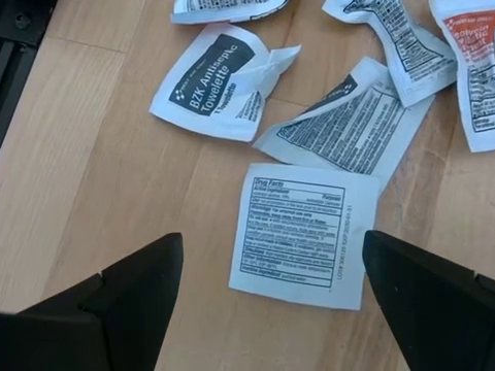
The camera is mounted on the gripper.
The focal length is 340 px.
<question>Check whether the end effector's approach axis comes within 3 cm of the white printed packet at (307, 206).
A: No B: Yes</question>
<answer>B</answer>
<question>Quick check: fingertips to the white printed packet at (307, 206), along the approach axis, how far?
A: 2 cm B: 5 cm C: 3 cm D: 8 cm</question>
<answer>A</answer>
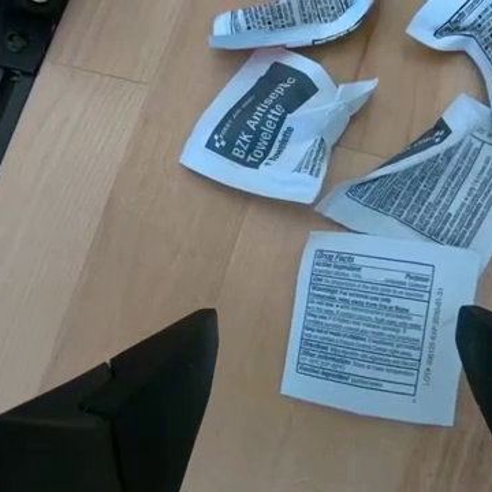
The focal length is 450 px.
<question>Quick check: fingertips to the white printed packet at (387, 289), along the approach axis, how far?
A: 2 cm B: 4 cm</question>
<answer>A</answer>
